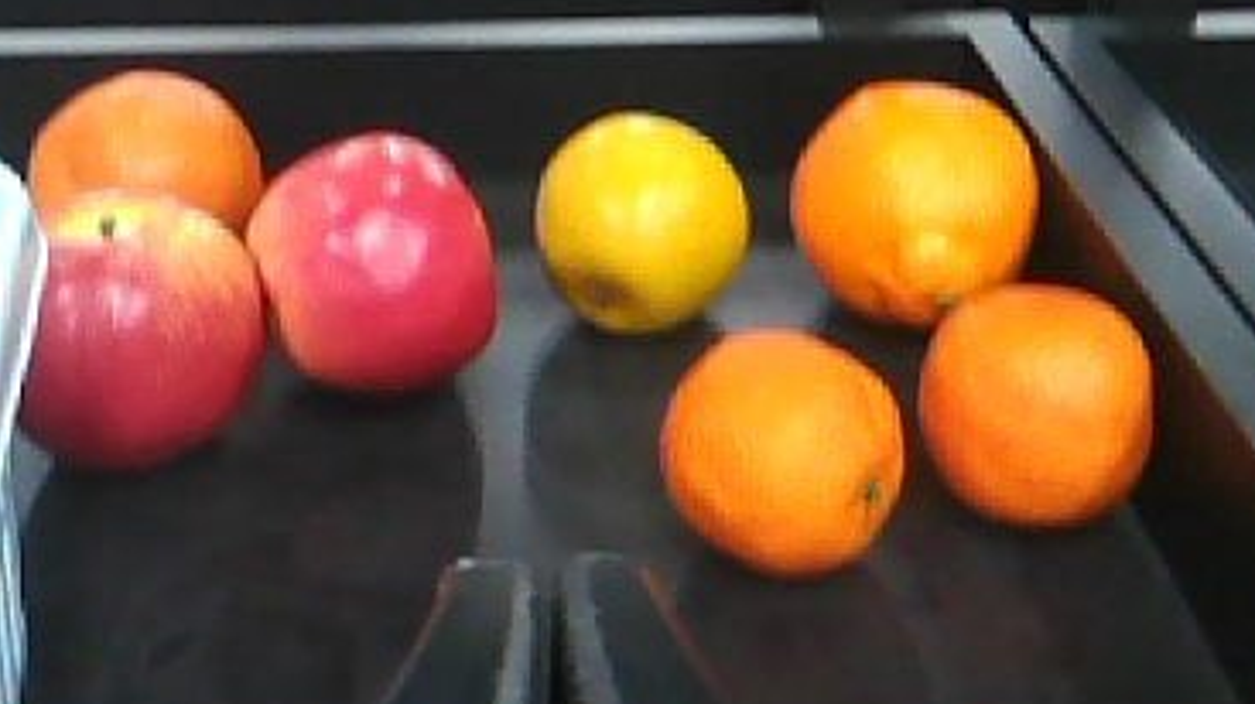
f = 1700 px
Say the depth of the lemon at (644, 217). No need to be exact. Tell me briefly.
The distance from the camera to the lemon at (644, 217) is 63 cm.
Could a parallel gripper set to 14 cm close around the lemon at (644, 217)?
Yes.
